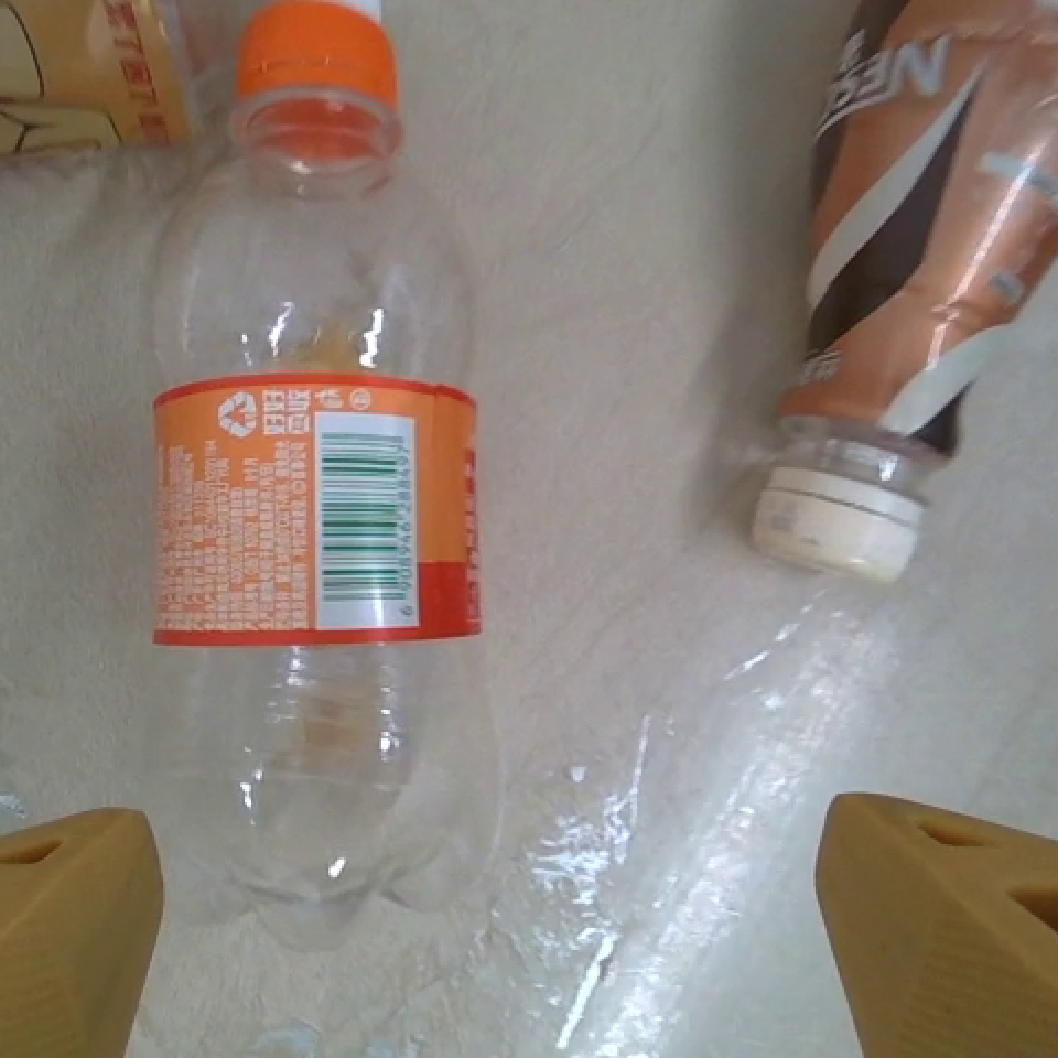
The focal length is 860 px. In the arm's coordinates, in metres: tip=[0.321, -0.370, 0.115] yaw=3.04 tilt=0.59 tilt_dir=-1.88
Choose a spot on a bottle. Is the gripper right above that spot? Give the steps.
Bottle: at (329, 739)
Where the gripper would land: (433, 756)
Error right in the picture ≈ -0.019 m
Error up in the picture ≈ 0.004 m
Picture right, in the arm's axes = (cos(yaw), sin(yaw)) = (cos(3.04), sin(3.04)) = (-0.995, 0.101)
Picture up, in the arm's axes = (-sin(yaw), cos(yaw)) = (-0.101, -0.995)
Move = error right × picture right + error up × picture up = -0.019 × (-0.995, 0.101) + 0.004 × (-0.101, -0.995) = (0.019, -0.006) m
Goal = tip + move = (0.321, -0.370) + (0.019, -0.006) = (0.340, -0.376) m
Distance to move = √(0.019² + (-0.006)²) = 0.01992 m
Lined up (within 0.02 m)? 0.01992 < 0.02, so yes
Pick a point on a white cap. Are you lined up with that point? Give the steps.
White cap: at (818, 519)
Where the gripper would land: (433, 756)
Error right in the picture ≈ 0.079 m
Error up in the picture ≈ 0.045 m
Picture right, in the arm's axes = (cos(yaw), sin(yaw)) = (cos(3.04), sin(3.04)) = (-0.995, 0.101)
Picture up, in the arm's axes = (-sin(yaw), cos(yaw)) = (-0.101, -0.995)
Move = error right × picture right + error up × picture up = 0.079 × (-0.995, 0.101) + 0.045 × (-0.101, -0.995) = (-0.083, -0.037) m
Goal = tip + move = (0.321, -0.370) + (-0.083, -0.037) = (0.238, -0.407) m
Distance to move = √((-0.083)² + (-0.037)²) = 0.091 m
Lined up (within 0.02 m)? 0.091 ≥ 0.02, so no
